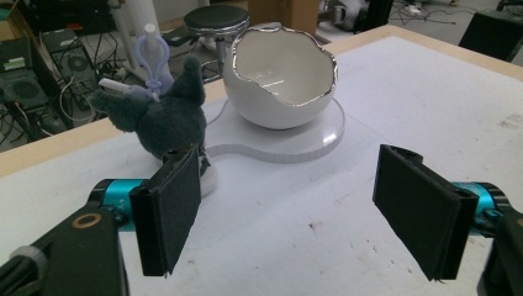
<question>Give your best guess for how wide the white eggshell-shaped bowl is. Tell me briefly.</question>
<answer>It measures about 13.5 cm.</answer>
<question>How far is it from the grey plush toy near (162, 121) over to the white eggshell-shaped bowl near (280, 79)? Tell me briefly.</question>
<answer>That's roughly 19.2 cm.</answer>
